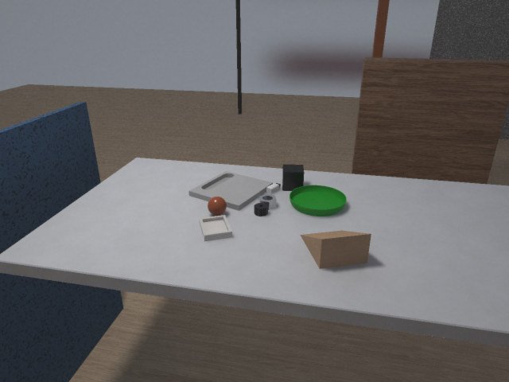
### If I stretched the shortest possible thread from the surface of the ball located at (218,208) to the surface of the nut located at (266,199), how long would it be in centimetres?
8

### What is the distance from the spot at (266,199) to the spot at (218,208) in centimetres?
13

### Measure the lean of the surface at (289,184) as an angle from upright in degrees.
0

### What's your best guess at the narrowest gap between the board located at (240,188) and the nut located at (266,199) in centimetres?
2

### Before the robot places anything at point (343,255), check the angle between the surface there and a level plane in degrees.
90

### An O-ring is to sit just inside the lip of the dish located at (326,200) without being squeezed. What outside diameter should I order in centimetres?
13

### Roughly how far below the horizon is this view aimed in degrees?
25

